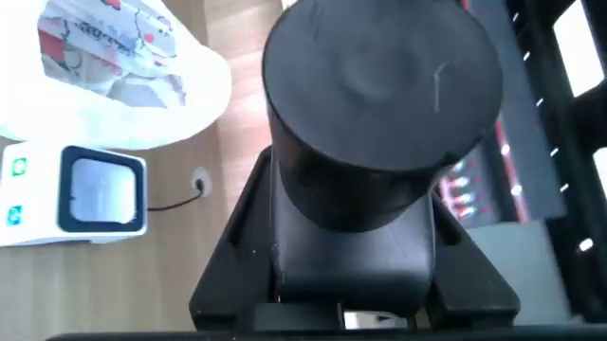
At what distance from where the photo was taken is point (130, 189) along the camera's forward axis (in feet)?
1.161

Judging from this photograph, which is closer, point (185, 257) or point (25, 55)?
point (25, 55)

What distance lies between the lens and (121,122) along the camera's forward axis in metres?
0.342

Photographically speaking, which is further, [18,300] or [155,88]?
[155,88]

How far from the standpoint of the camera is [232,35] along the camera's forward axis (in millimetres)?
699

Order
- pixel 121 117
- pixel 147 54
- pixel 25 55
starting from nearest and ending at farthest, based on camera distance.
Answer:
pixel 25 55
pixel 121 117
pixel 147 54

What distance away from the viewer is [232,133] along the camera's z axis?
2.206 ft

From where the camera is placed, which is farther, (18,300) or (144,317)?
(144,317)

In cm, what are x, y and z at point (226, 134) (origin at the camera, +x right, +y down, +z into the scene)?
(-16.7, -7.7, 67.6)

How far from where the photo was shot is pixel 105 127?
323mm

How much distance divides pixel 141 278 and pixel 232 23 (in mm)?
564

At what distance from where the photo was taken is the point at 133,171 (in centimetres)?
35.9

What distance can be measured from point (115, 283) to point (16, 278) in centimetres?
10.6

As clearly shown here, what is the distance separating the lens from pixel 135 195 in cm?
35.7

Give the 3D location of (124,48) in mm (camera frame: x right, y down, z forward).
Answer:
(-265, -180, 457)

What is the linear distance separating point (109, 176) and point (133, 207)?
0.043 m

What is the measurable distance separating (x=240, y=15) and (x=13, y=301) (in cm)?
64.4

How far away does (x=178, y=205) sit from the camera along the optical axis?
514 millimetres

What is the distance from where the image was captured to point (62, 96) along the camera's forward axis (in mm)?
276

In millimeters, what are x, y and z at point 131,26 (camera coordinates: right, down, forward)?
(-249, -208, 445)

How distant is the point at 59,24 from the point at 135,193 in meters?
0.222

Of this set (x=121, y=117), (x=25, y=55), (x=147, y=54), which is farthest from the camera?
(x=147, y=54)

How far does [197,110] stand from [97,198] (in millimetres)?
199
